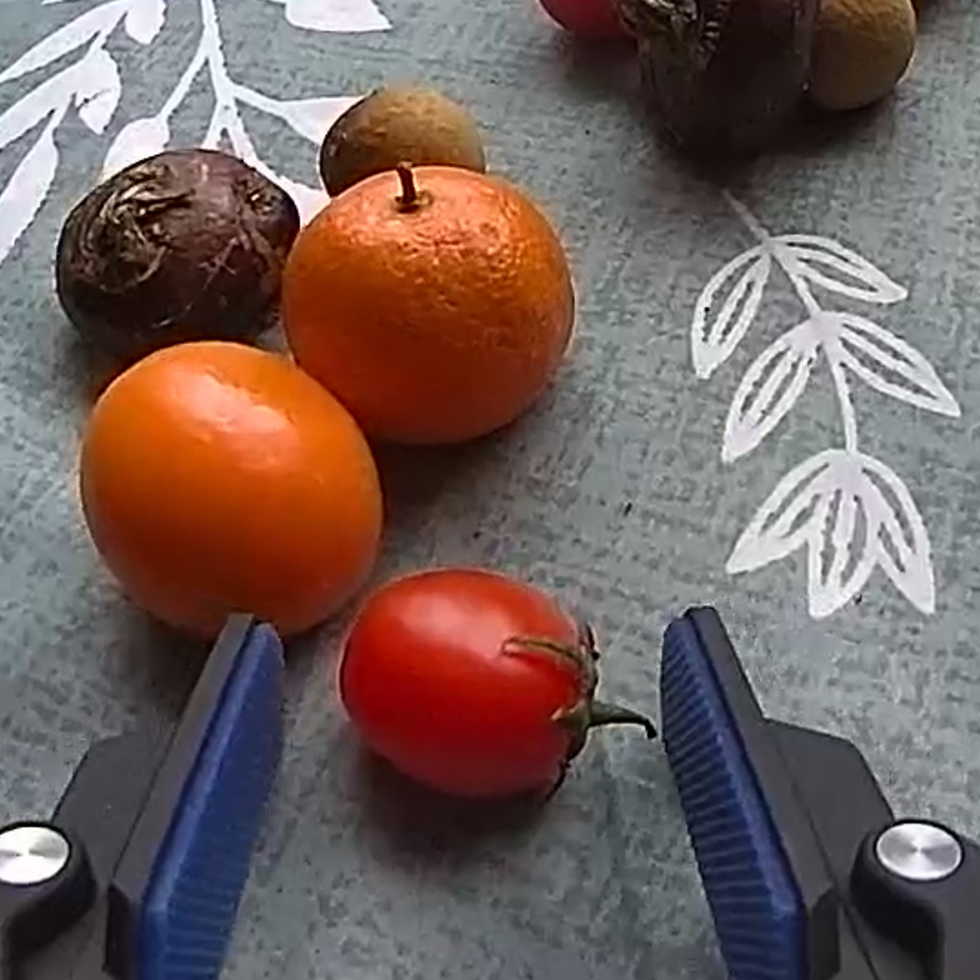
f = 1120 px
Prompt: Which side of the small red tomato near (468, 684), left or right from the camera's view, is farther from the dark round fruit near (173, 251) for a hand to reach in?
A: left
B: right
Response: B

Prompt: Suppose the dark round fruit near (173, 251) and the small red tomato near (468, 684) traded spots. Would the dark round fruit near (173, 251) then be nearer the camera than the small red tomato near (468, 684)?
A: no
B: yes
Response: B

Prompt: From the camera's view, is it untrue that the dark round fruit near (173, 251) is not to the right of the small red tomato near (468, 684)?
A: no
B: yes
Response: A

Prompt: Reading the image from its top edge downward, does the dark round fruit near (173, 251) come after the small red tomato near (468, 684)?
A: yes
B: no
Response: B

